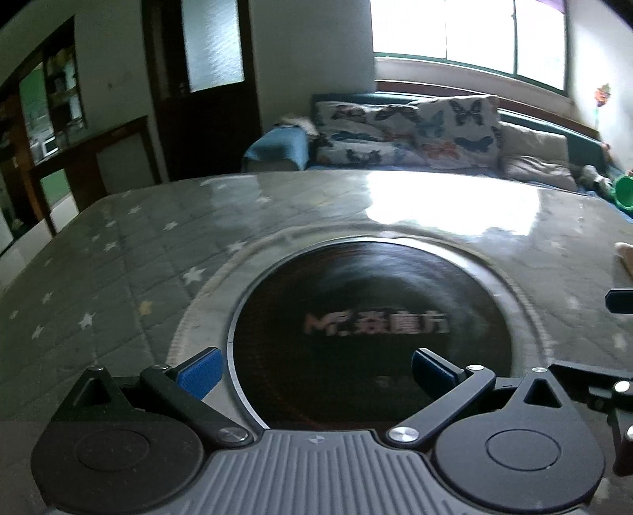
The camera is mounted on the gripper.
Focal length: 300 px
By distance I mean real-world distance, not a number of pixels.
Input: distance between point 247,207 and point 493,99? Reply in plain English.
Output: About 179.4 cm.
Input: distance between point 242,290 and point 389,181? Reply in plain English.
Output: About 30.3 cm.
Input: distance between point 198,412 and point 272,306? Reply in plain English.
Output: About 17.7 cm.
